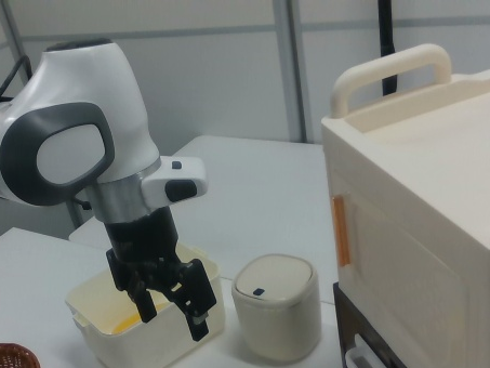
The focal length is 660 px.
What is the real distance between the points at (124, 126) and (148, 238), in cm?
12.5
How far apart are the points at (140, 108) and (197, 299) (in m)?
0.21
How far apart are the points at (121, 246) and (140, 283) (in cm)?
9.1
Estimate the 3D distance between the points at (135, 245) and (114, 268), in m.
0.11
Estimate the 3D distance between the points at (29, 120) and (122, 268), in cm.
26.8
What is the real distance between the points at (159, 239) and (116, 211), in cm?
6.0
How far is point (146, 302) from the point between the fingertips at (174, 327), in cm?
5.0
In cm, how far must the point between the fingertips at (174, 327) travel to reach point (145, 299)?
5.2
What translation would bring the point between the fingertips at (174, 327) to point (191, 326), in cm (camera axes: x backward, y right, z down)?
5.1, 2.0, -0.7
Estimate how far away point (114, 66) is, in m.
0.63
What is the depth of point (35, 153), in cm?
57.9
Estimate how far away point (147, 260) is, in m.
0.71
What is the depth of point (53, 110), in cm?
59.4
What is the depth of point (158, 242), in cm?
70.9
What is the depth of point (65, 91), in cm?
60.5
